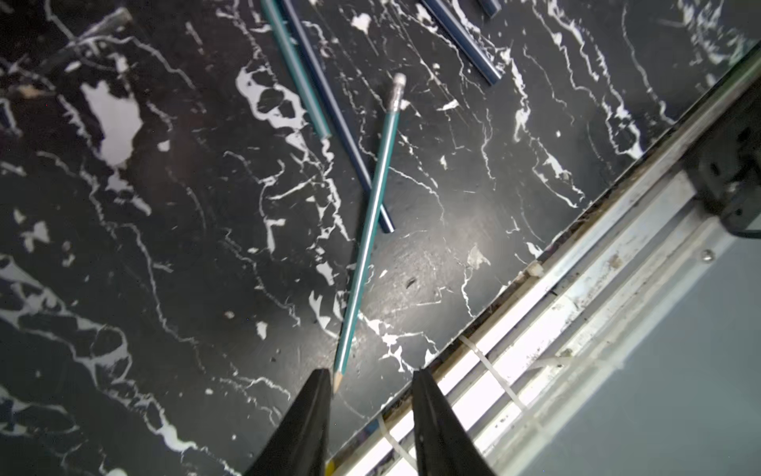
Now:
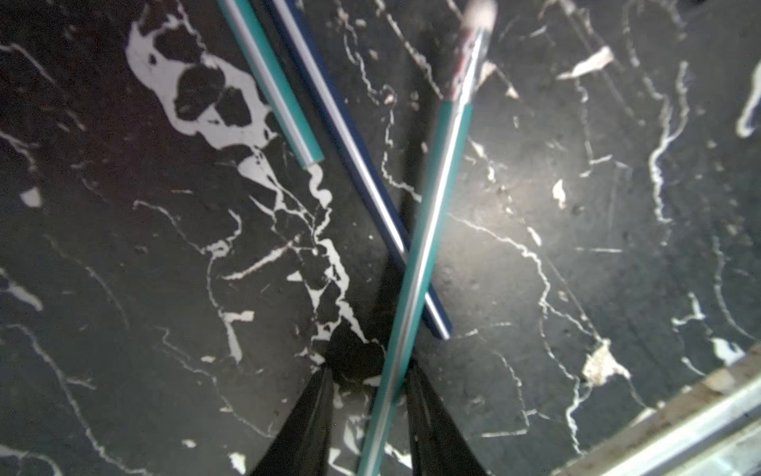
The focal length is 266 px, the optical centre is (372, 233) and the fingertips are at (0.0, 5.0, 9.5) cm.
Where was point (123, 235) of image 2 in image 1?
[214, 170]
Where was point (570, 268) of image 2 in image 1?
[453, 200]
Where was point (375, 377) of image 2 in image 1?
[353, 264]
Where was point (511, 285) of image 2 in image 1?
[425, 208]
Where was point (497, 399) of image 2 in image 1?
[423, 279]
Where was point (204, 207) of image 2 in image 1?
[265, 157]
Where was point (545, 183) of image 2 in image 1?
[436, 156]
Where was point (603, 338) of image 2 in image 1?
[474, 241]
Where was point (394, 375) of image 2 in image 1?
[365, 255]
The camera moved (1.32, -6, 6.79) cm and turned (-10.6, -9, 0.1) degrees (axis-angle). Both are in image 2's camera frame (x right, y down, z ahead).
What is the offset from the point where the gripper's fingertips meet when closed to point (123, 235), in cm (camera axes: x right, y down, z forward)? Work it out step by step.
Same point in image 1: (214, 170)
Lens distortion: small
Without the rotation = (214, 170) rotated by (10.6, 9, -0.1) degrees = (259, 122)
Disparity in x = 259 − 123 = 136 px
Pixels from centre = 259 − 372 = -113 px
Depth = (focal length × move right − pixels from centre × move ahead) / disparity = (266 × 1.32 − (-113) × 6.79) / 136 = (351.12 − (-767.27)) / 136 = 1118.39 / 136 = 8.2 cm
Right of the camera = (x − centre x) × depth / focal length = (123 − 372) × 8.2 / 266 = -7.7 cm
Down from the camera = (y − centre y) × depth / focal length = (235 − 233) × 8.2 / 266 = 0.1 cm
From the fingertips = (right, down, depth) − fingertips = (-7.7, 0.1, 8.2) − (0.0, 5.0, 9.5) = (-7.7, -4.9, -1.3) cm
Between the fingers? no
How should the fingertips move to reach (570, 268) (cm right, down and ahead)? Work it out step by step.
Same point in image 1: (453, 200)
Lens distortion: small
Without the rotation = (453, 200) rotated by (10.6, 9, -0.1) degrees = (506, 144)
Disparity in y = 144 − 268 = -124 px
Pixels from centre = 144 − 233 = -89 px
Depth = (focal length × move down − pixels from centre × move ahead) / disparity = (266 × (-6) − (-89) × 6.79) / (-124) = (-1596 − (-604.31)) / (-124) = -991.69 / (-124) = 8.0 cm
Right of the camera = (x − centre x) × depth / focal length = (570 − 372) × 8.0 / 266 = 6.0 cm
Down from the camera = (y − centre y) × depth / focal length = (268 − 233) × 8.0 / 266 = 1.1 cm
From the fingertips = (right, down, depth) − fingertips = (6.0, 1.1, 8.0) − (0.0, 5.0, 9.5) = (6.0, -3.9, -1.5) cm
Between the fingers? no
